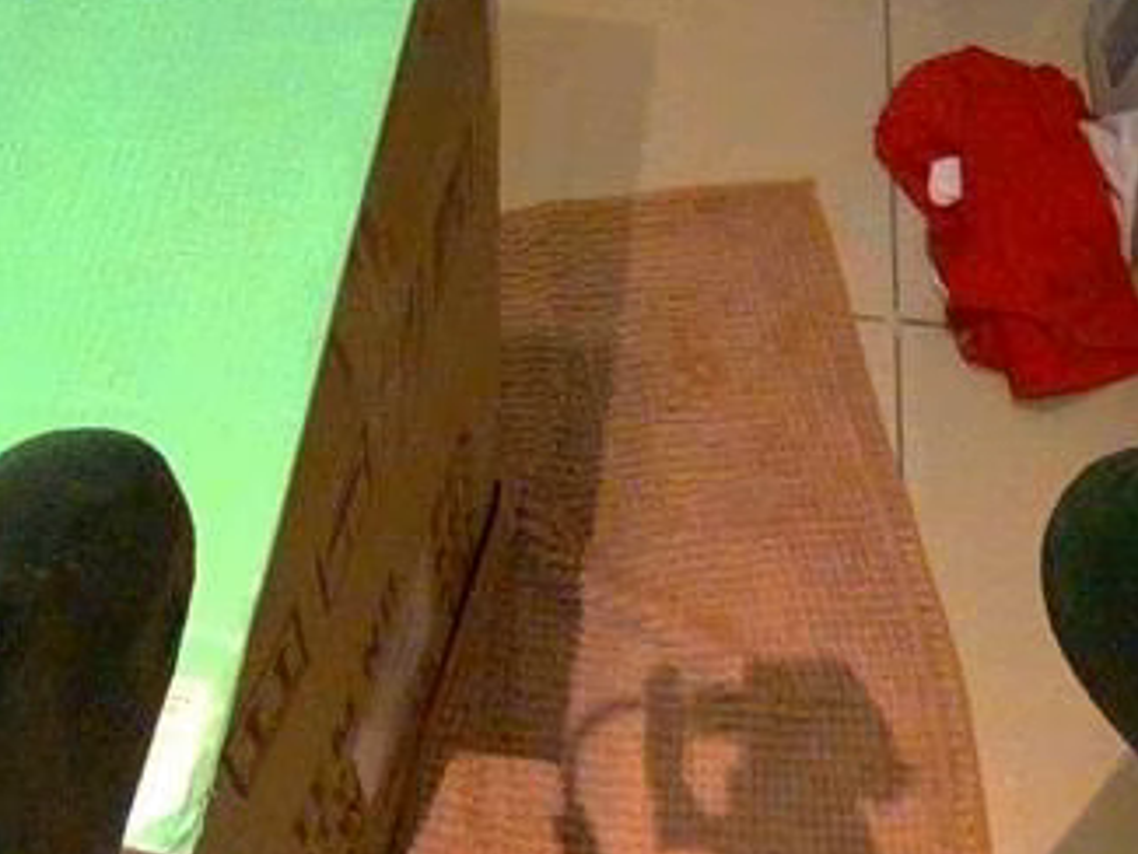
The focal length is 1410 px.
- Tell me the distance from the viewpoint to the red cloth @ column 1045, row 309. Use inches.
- The depth of the red cloth @ column 1045, row 309 is 35.1 inches.
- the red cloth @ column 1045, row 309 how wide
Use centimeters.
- The true width of the red cloth @ column 1045, row 309 is 11.8 centimeters.
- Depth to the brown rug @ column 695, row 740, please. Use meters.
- From where the picture was taken, the brown rug @ column 695, row 740 is about 0.815 meters away.
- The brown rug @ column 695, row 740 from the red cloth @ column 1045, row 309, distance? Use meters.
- Measured point to point, the brown rug @ column 695, row 740 and the red cloth @ column 1045, row 309 are 0.353 meters apart.
